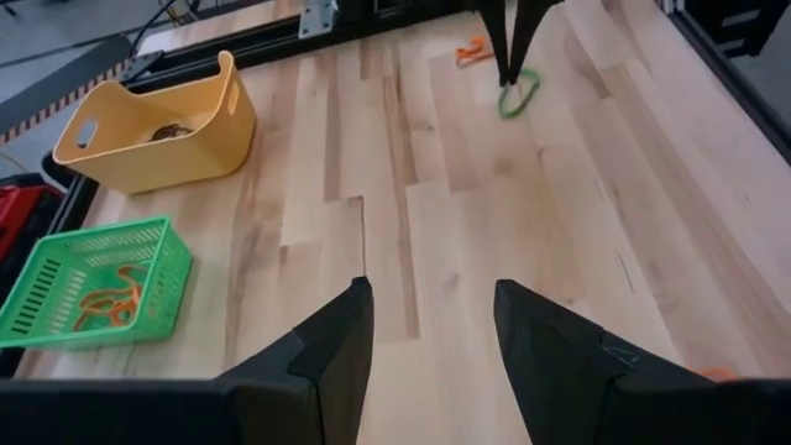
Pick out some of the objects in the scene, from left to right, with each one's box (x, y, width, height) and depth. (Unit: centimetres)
1. green plastic basket: [0, 218, 192, 131], 38.2 cm
2. yellow plastic basket: [53, 51, 203, 143], 50.1 cm

